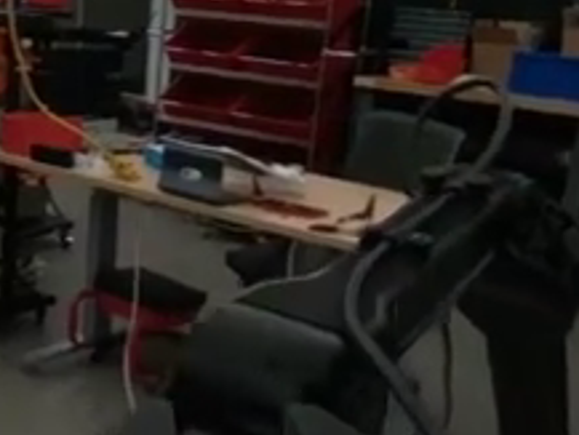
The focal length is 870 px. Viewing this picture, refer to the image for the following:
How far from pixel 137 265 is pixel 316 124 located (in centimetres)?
206.2

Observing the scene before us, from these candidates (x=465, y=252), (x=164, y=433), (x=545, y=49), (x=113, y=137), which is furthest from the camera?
(x=545, y=49)

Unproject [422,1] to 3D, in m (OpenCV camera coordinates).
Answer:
(0.774, -1.293, 5.541)

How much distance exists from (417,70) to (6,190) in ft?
8.843

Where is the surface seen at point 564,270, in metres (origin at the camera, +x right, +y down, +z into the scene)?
(0.149, 0.031, 0.506)

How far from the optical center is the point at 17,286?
3331mm

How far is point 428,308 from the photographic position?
15.81 inches

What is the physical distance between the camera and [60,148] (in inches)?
113.74

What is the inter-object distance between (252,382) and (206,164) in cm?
225.9

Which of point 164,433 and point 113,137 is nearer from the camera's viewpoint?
point 164,433

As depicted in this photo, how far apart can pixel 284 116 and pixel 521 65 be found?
1339 mm

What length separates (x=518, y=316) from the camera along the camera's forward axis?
0.537 m

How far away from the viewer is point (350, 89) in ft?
17.350

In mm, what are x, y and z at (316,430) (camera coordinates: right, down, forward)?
(3, 24, 95)

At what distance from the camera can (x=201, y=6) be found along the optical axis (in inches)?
217.77

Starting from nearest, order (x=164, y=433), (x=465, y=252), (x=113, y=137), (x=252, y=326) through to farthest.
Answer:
(x=164, y=433), (x=252, y=326), (x=465, y=252), (x=113, y=137)

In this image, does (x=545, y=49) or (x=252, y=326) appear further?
(x=545, y=49)

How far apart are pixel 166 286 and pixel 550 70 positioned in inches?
108.03

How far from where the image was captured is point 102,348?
3.221 meters

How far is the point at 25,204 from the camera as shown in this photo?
3297 mm

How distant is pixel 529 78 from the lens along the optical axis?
493.1cm

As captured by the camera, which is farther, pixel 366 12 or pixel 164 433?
pixel 366 12

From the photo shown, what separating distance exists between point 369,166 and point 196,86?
2567 millimetres
